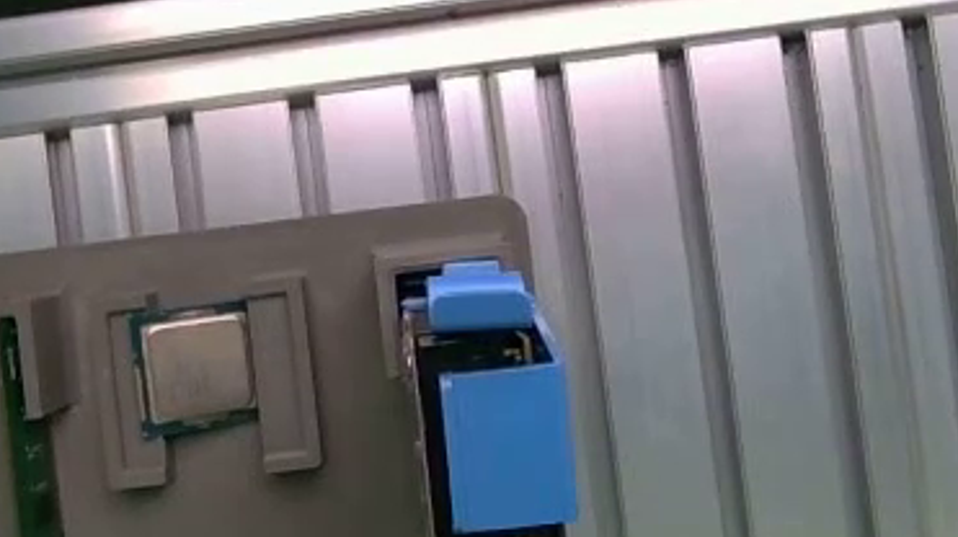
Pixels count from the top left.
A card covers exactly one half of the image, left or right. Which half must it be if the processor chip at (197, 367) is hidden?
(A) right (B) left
B
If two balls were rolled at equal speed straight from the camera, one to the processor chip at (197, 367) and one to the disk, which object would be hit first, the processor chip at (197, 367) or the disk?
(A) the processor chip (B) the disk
B
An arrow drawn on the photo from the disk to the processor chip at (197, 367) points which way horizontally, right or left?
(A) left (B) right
A
